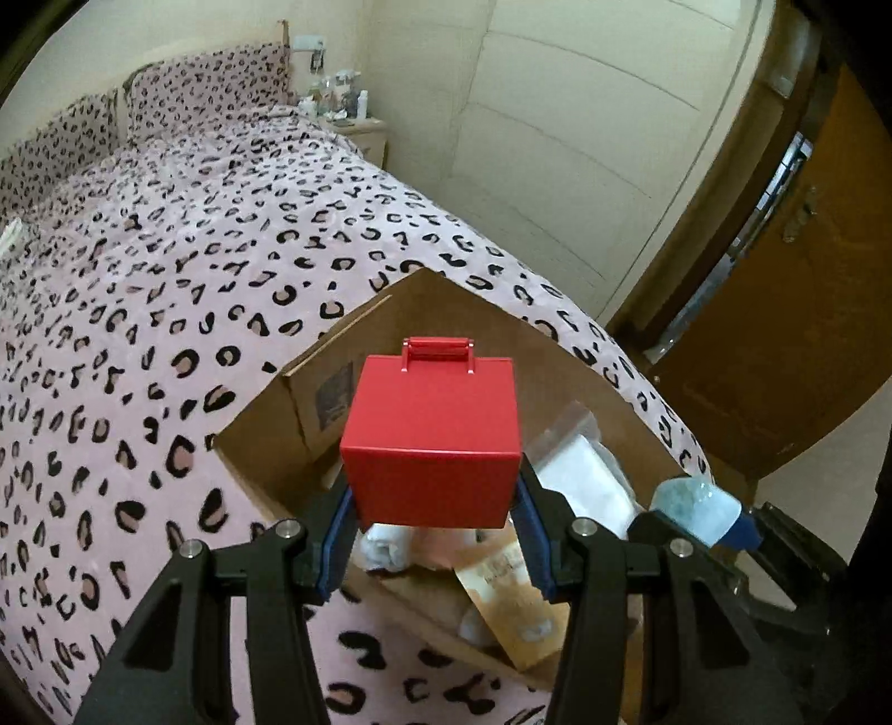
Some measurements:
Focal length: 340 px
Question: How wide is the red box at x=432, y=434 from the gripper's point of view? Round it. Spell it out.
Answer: Five centimetres

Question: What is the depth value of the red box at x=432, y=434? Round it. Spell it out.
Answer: Nine centimetres

